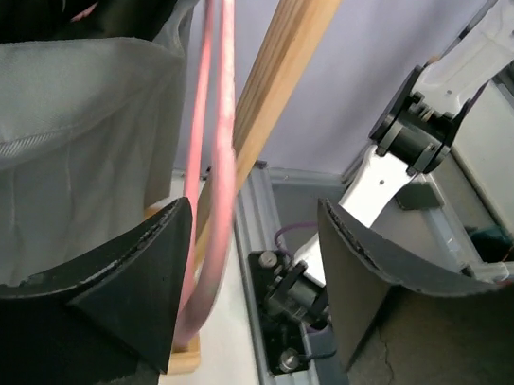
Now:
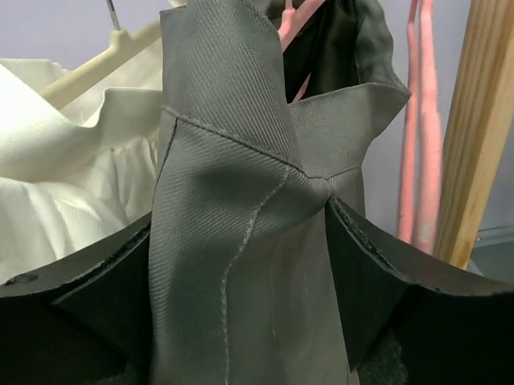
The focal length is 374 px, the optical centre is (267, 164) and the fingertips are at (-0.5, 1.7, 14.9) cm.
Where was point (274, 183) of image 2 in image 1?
out of view
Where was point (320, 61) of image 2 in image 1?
out of view
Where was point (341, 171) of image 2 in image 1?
[37, 134]
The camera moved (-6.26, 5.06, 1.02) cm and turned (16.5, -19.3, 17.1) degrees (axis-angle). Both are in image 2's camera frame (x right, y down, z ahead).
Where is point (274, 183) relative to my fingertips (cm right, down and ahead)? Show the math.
Same point in image 1: out of view, so can't triangulate
Depth ≈ 10.0 cm
Right of the camera = (x - centre x) · depth / focal length = (274 - 267) · 10.0 / 374 = 0.2 cm
Down from the camera = (y - centre y) · depth / focal length = (183 - 164) · 10.0 / 374 = 0.5 cm
Offset = (right, down, depth) - fingertips = (0.2, 0.5, 10.0) - (-0.5, 1.7, 14.9) = (0.7, -1.2, -4.9) cm
Is that point where the fingertips would close? no
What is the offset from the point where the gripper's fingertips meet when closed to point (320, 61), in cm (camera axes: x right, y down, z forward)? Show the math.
Same point in image 1: out of view, so can't triangulate
Depth ≈ 24.2 cm
Right of the camera = (x - centre x) · depth / focal length = (320 - 267) · 24.2 / 374 = 3.4 cm
Down from the camera = (y - centre y) · depth / focal length = (61 - 164) · 24.2 / 374 = -6.7 cm
Offset = (right, down, depth) - fingertips = (3.4, -6.7, 24.2) - (-0.5, 1.7, 14.9) = (3.9, -8.4, 9.3) cm
Is that point where the fingertips would close? no
